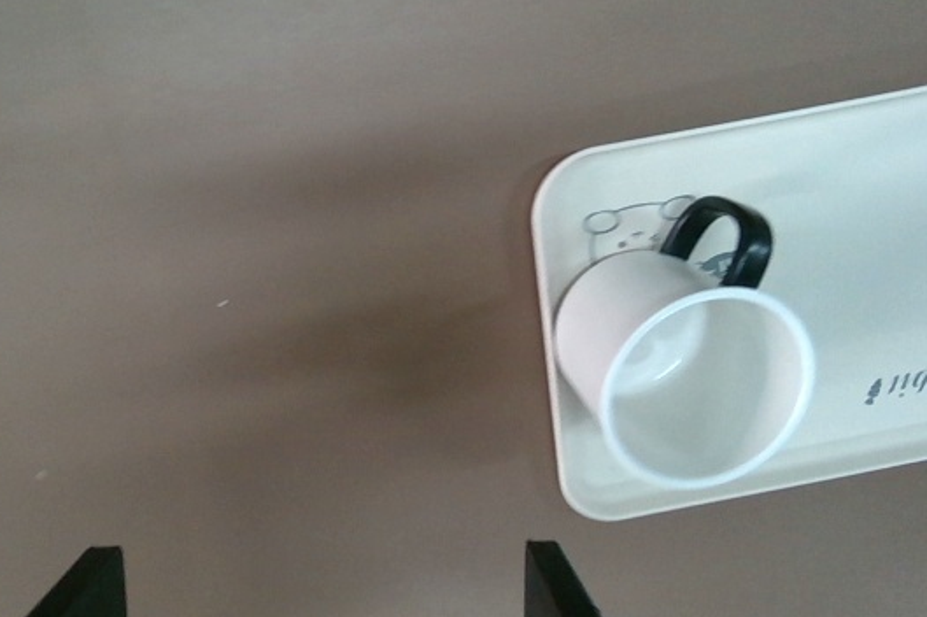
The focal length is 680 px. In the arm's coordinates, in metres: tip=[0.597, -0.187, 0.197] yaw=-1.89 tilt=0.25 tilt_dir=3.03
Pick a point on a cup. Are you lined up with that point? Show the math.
Cup: at (691, 368)
Going straight down, the gripper lands at: (329, 294)
Error right in the image ≈ 0.200 m
Error up in the image ≈ -0.050 m
Image right, in the arm's axes = (cos(yaw), sin(yaw)) = (cos(-1.89), sin(-1.89)) = (-0.314, -0.949)
Image up, in the arm's axes = (-sin(yaw), cos(yaw)) = (0.949, -0.314)
Move = error right * image right + error up * image up = 0.200 * (-0.314, -0.949) + (-0.050) * (0.949, -0.314) = (-0.110, -0.174) m
Goal = tip + move = (0.597, -0.187) + (-0.110, -0.174) = (0.487, -0.361) m
Length of the move = sqrt((-0.110)^2 + (-0.174)^2) = 0.206 m
Lined up (within 0.02 m)? 0.206 >= 0.02, so no
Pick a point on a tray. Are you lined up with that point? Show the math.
Tray: at (835, 172)
Going straight down, the gripper lands at: (329, 294)
Error right in the image ≈ 0.268 m
Error up in the image ≈ 0.056 m
Image right, in the arm's axes = (cos(yaw), sin(yaw)) = (cos(-1.89), sin(-1.89)) = (-0.314, -0.949)
Image up, in the arm's axes = (-sin(yaw), cos(yaw)) = (0.949, -0.314)
Move = error right * image right + error up * image up = 0.268 * (-0.314, -0.949) + 0.056 * (0.949, -0.314) = (-0.031, -0.272) m
Goal = tip + move = (0.597, -0.187) + (-0.031, -0.272) = (0.566, -0.459) m
Length of the move = sqrt((-0.031)^2 + (-0.272)^2) = 0.274 m
Lined up (within 0.02 m)? 0.274 >= 0.02, so no
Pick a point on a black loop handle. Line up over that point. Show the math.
Black loop handle: at (754, 246)
Going straight down, the gripper lands at: (329, 294)
Error right in the image ≈ 0.182 m
Error up in the image ≈ 0.038 m
Image right, in the arm's axes = (cos(yaw), sin(yaw)) = (cos(-1.89), sin(-1.89)) = (-0.314, -0.949)
Image up, in the arm's axes = (-sin(yaw), cos(yaw)) = (0.949, -0.314)
Move = error right * image right + error up * image up = 0.182 * (-0.314, -0.949) + 0.038 * (0.949, -0.314) = (-0.021, -0.185) m
Goal = tip + move = (0.597, -0.187) + (-0.021, -0.185) = (0.576, -0.372) m
Length of the move = sqrt((-0.021)^2 + (-0.185)^2) = 0.186 m
Lined up before moving (within 0.02 m)? 0.186 >= 0.02, so no
